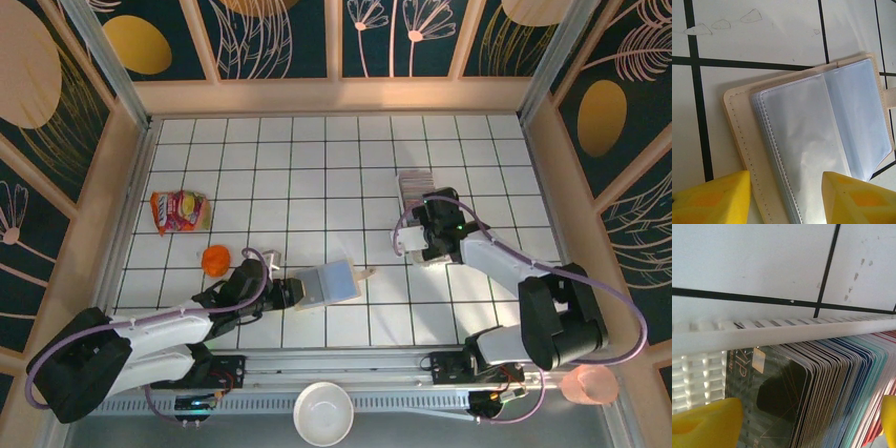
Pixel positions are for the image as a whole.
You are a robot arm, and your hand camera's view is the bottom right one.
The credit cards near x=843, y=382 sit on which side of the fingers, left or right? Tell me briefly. Confirmed: right.
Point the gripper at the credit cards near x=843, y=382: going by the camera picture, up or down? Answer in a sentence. I'd say up.
